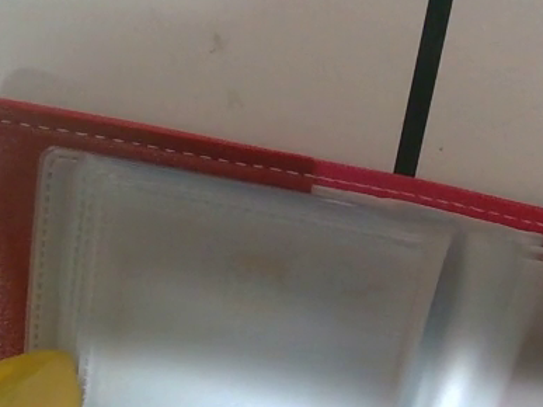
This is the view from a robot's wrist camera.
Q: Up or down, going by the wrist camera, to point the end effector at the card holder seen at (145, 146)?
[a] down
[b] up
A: b
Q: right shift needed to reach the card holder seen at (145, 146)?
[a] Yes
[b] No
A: b
